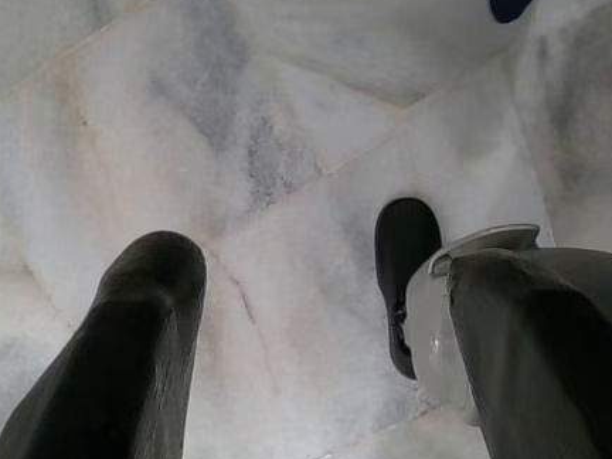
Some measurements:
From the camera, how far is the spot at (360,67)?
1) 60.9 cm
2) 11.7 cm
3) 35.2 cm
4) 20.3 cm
1

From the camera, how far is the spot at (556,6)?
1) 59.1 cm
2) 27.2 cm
1

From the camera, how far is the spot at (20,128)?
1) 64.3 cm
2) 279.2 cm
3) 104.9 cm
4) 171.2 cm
1

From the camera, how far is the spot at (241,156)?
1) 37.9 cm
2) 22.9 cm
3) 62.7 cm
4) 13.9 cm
3

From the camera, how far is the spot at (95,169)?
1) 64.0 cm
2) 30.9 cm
1

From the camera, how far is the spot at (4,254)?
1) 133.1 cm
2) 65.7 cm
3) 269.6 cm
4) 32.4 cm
2

